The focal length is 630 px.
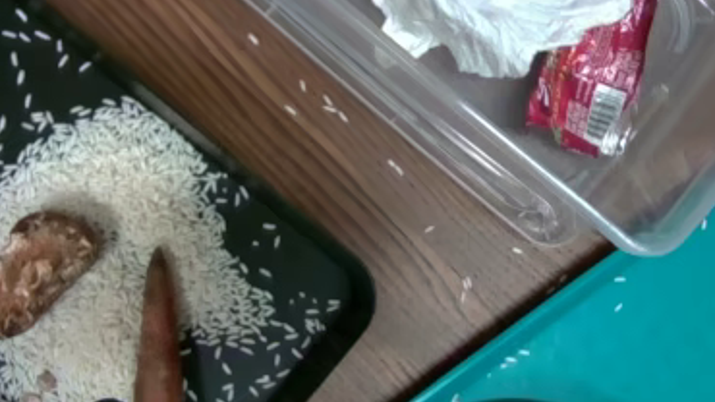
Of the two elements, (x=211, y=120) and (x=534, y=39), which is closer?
(x=534, y=39)

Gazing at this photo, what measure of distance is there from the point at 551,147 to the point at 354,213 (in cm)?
11.3

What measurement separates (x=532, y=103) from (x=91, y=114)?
0.719 feet

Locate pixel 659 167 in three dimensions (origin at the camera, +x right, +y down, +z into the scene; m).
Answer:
(0.168, -0.019, 0.332)

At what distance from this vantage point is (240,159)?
33.4 cm

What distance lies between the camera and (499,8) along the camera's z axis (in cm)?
29.7

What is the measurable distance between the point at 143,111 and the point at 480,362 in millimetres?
215

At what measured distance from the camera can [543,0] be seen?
0.303 m

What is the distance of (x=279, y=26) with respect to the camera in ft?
1.104

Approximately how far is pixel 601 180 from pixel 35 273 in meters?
0.286

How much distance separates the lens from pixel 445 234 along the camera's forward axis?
338 mm

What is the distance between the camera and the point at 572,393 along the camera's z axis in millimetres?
337

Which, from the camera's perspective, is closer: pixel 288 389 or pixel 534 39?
pixel 534 39

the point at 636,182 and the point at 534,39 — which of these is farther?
the point at 636,182

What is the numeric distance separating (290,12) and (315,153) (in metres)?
0.074

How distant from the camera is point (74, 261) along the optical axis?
30.5 cm

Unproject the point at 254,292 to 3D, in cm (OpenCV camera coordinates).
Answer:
(-5.1, 4.7, 32.9)

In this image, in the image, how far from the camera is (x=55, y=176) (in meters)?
0.325

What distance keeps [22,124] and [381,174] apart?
0.577ft

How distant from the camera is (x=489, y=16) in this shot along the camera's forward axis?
0.972 ft

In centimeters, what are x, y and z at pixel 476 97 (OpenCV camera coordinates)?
(6.5, -5.6, 33.8)
